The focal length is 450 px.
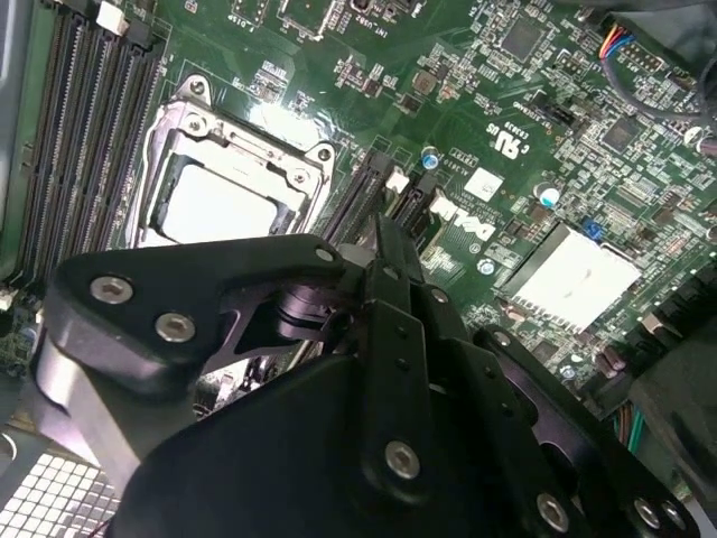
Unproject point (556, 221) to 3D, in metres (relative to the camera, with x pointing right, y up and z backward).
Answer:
(0.091, 0.020, -0.202)

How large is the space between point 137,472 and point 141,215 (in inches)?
6.68

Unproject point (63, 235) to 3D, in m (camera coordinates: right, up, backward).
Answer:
(-0.141, 0.014, -0.211)

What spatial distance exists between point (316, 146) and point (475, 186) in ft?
0.232

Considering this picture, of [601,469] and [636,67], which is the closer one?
[601,469]

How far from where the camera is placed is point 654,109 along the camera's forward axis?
170mm

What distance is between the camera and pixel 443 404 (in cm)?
9.3

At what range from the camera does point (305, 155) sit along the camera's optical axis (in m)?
0.187

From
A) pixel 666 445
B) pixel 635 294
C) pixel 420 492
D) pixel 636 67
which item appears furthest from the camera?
pixel 635 294

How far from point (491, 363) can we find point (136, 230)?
173 millimetres

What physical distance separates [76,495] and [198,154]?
0.194m

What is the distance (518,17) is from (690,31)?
0.207 ft

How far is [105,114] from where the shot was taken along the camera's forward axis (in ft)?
0.586

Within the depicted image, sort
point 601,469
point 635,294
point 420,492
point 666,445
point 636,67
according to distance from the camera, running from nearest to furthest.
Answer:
point 420,492
point 601,469
point 636,67
point 666,445
point 635,294

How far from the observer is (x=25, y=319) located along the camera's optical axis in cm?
23.9

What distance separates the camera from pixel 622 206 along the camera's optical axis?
19.7 centimetres

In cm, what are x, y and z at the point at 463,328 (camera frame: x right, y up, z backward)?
(2.9, -1.7, -12.2)

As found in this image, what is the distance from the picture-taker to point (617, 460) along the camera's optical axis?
9.4 cm

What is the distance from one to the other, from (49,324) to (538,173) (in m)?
0.181

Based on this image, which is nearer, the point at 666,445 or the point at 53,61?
the point at 53,61

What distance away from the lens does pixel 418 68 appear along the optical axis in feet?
0.556

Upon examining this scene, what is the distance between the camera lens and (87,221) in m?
0.206

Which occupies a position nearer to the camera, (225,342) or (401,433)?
(401,433)
